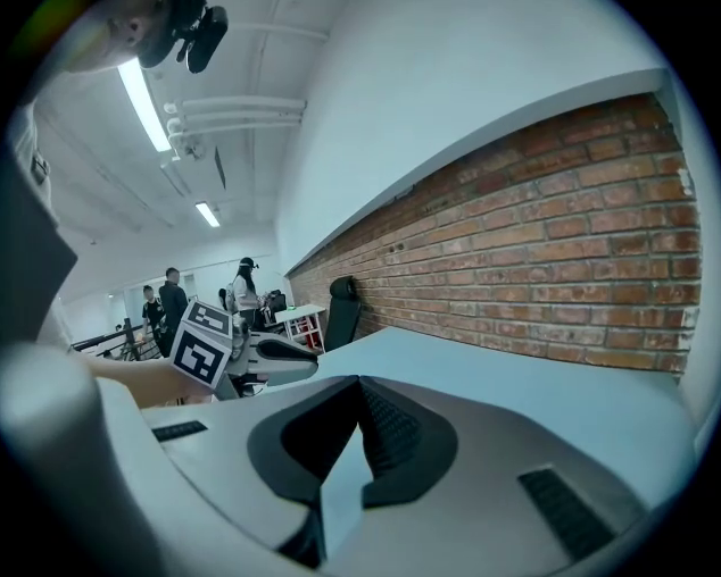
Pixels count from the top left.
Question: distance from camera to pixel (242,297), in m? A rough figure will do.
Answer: ~2.11 metres

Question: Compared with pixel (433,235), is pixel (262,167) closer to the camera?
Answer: nope

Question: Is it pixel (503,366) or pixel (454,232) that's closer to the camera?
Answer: pixel (503,366)

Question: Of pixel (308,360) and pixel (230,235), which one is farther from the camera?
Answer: pixel (230,235)

